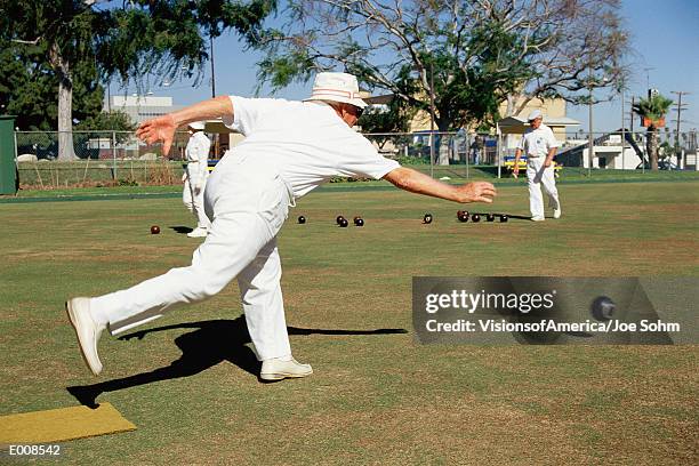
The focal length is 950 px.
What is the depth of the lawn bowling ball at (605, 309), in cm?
717.2
